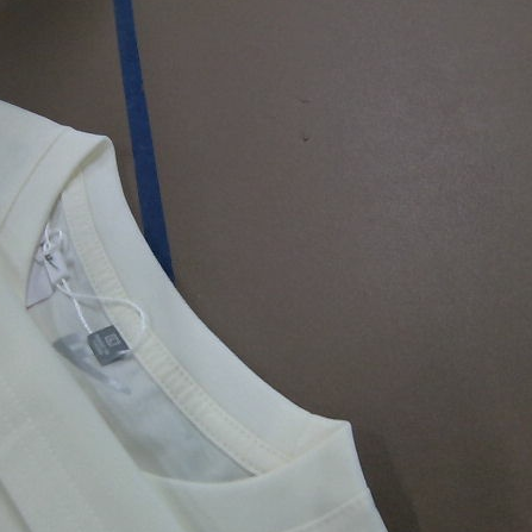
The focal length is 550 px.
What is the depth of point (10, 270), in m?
0.244
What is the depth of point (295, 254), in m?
0.229
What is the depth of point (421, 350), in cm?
20.7
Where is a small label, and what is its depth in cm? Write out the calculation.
Position in the image: (111, 342)
Edge pixels: (93, 354), (122, 337)
Span in the image = sqrt((122 - 93)^2 + (354 - 337)^2) = 34 px
Actual span: about 1.3 cm
Depth = focal length * actual span / span in the image = 550 * 1.3 / 34 = 21.0 cm
